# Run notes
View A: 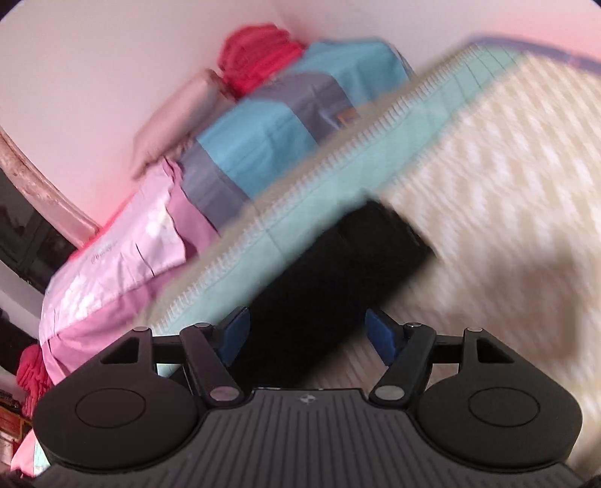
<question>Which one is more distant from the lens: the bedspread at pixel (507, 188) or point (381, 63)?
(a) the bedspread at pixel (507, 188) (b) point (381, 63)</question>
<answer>(b) point (381, 63)</answer>
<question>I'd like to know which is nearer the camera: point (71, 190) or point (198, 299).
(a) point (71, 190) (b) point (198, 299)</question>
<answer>(b) point (198, 299)</answer>
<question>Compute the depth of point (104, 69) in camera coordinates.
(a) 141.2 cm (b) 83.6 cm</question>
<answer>(b) 83.6 cm</answer>
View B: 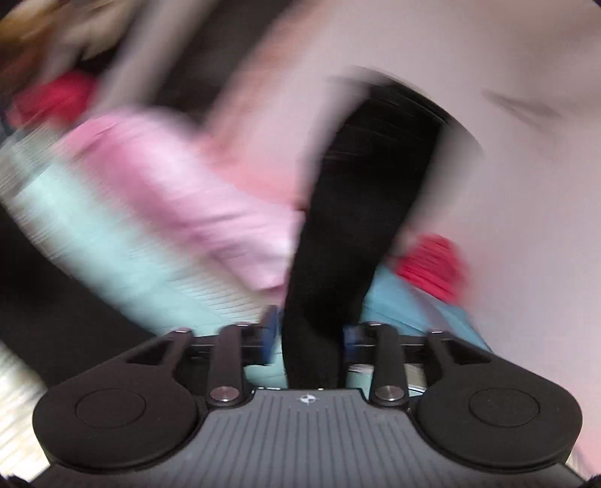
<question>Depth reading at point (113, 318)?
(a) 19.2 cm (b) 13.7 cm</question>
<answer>(a) 19.2 cm</answer>
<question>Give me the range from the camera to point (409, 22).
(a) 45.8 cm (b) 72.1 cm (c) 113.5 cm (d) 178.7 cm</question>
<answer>(c) 113.5 cm</answer>
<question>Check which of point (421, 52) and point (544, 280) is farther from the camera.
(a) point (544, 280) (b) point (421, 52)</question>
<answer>(b) point (421, 52)</answer>
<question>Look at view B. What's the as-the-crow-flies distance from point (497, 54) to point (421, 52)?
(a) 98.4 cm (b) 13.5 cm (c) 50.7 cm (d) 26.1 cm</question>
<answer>(c) 50.7 cm</answer>
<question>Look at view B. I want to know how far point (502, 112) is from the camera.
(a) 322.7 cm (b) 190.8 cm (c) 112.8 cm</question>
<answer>(c) 112.8 cm</answer>
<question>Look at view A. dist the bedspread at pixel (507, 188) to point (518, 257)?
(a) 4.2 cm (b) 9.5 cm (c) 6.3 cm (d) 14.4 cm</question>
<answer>(c) 6.3 cm</answer>
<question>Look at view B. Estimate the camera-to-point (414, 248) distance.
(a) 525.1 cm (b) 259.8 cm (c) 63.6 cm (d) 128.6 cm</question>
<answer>(d) 128.6 cm</answer>
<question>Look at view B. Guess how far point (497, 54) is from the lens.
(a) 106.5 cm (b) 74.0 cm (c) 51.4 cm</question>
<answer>(a) 106.5 cm</answer>
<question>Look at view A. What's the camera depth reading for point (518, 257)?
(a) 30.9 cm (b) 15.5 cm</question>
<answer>(b) 15.5 cm</answer>
